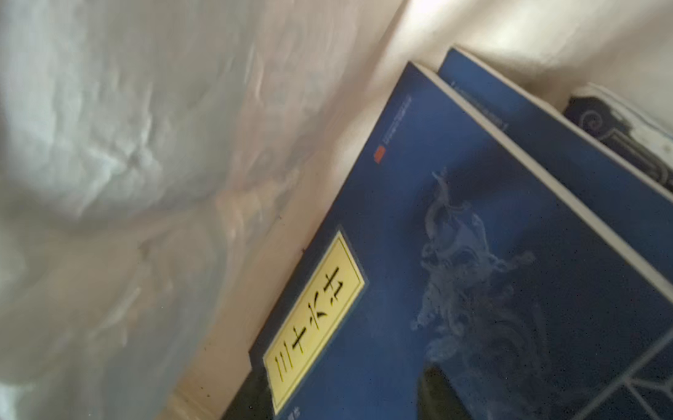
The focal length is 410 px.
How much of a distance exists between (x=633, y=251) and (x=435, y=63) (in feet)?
0.307

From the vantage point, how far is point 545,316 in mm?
107

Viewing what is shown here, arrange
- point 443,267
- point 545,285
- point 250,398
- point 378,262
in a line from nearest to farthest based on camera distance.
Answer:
point 250,398 → point 545,285 → point 443,267 → point 378,262

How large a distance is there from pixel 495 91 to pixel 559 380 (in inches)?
3.08

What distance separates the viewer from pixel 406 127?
0.509ft

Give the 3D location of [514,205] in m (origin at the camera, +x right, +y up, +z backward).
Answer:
(0.050, 0.002, -0.116)

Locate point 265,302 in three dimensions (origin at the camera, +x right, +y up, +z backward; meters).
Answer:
(-0.035, -0.041, -0.213)

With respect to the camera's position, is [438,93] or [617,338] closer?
[617,338]

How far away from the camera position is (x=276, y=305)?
8.38 inches

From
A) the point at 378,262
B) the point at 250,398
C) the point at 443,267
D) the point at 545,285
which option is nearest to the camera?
the point at 250,398

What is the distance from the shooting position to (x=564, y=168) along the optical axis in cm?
11.0

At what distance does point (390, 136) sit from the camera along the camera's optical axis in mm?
161

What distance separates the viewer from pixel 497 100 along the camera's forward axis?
130 mm

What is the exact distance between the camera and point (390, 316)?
0.494ft

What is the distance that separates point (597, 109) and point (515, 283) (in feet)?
0.196

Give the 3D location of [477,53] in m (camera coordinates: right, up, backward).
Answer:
(0.054, 0.056, -0.153)

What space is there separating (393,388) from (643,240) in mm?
87

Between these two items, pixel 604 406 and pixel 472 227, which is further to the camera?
pixel 472 227

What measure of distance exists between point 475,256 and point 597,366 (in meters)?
0.038

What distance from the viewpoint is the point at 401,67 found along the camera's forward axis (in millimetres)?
161

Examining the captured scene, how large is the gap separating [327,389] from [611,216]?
0.120m

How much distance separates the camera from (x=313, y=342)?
0.185 m

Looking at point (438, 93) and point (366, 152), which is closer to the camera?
point (438, 93)
